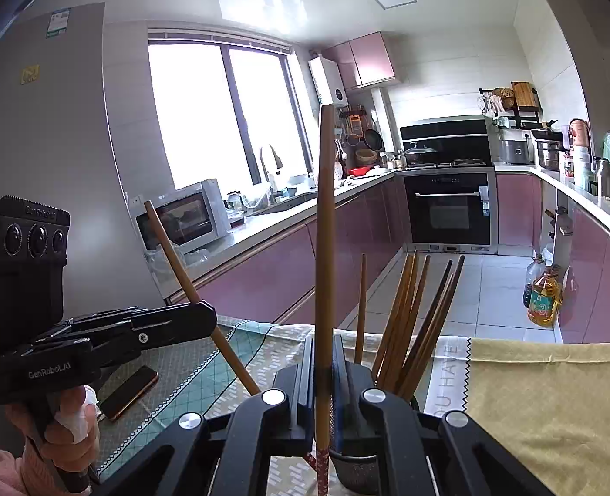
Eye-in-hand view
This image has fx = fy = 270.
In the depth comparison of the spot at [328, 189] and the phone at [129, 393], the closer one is the spot at [328, 189].
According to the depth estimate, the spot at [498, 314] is 127.9cm from the camera.
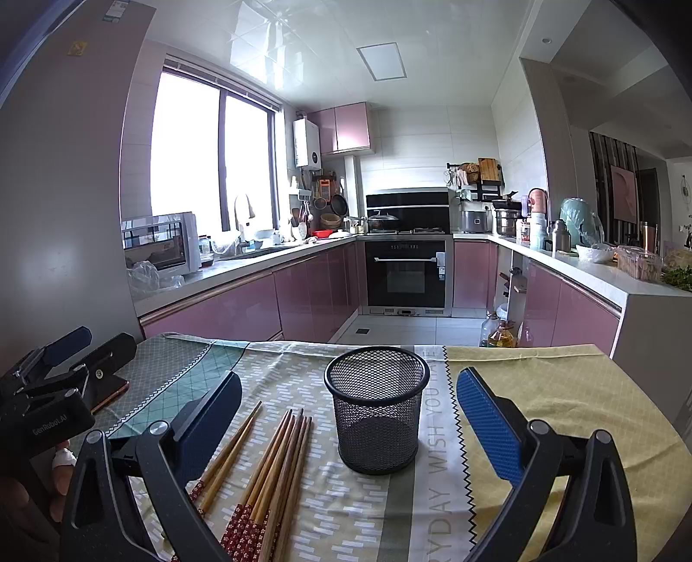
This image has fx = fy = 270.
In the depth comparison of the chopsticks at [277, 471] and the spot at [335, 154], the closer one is the chopsticks at [277, 471].
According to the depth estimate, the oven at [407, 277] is 243.5cm from the camera.
